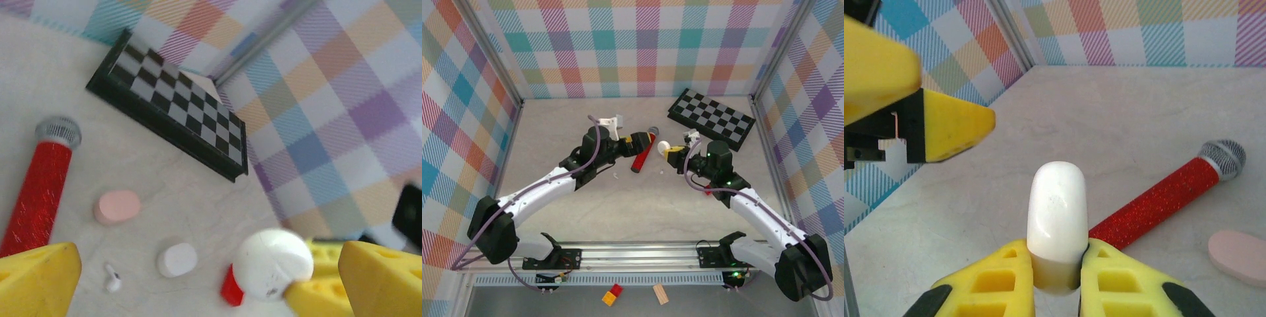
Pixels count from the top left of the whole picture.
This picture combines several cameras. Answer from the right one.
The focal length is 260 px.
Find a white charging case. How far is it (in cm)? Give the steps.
Location: (1056, 205)
Edge pixels: (1057, 161), (1057, 292)
Span in pixels = 292 - 161 = 131 px
Physical span ≈ 4.3 cm
Depth = focal length * physical span / span in pixels = 260 * 4.3 / 131 = 8.5 cm
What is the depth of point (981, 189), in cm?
51.3
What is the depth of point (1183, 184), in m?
0.298
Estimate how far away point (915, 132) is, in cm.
19.8
